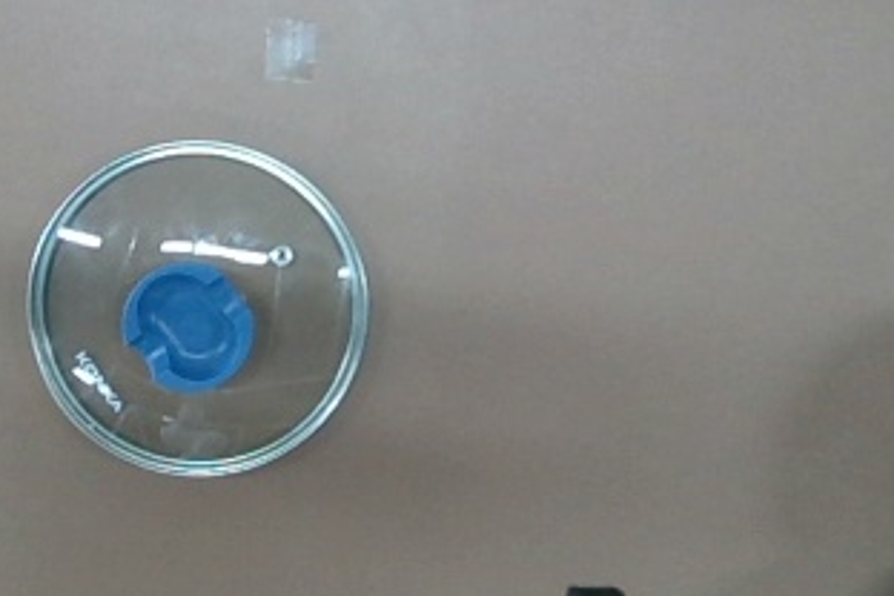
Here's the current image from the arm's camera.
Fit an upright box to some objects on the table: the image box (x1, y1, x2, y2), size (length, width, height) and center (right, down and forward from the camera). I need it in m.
glass pot lid: [29, 140, 370, 476]; [0.168, 0.167, 0.050]; [-0.123, 0.012, 0.536] m

